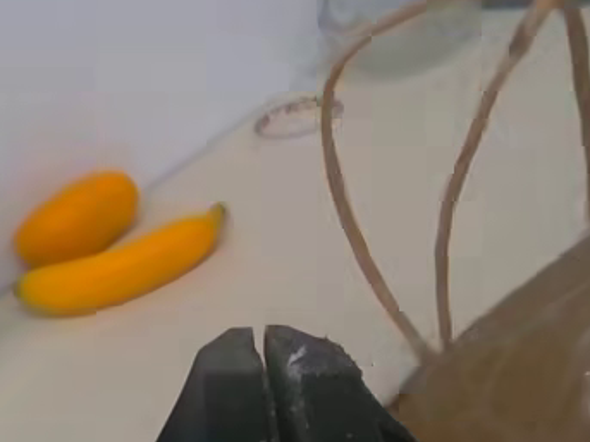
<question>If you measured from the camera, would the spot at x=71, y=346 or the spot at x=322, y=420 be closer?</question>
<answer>the spot at x=322, y=420</answer>
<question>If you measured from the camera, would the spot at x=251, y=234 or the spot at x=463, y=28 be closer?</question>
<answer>the spot at x=251, y=234</answer>
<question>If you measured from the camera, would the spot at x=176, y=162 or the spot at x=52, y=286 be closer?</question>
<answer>the spot at x=52, y=286</answer>
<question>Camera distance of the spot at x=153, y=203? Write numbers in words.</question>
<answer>twenty-four inches</answer>
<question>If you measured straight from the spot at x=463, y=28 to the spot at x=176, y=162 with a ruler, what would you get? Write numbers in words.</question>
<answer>twelve inches</answer>
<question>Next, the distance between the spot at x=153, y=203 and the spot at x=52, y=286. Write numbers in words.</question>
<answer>six inches</answer>
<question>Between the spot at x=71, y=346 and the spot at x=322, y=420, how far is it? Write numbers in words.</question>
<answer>seventeen inches</answer>
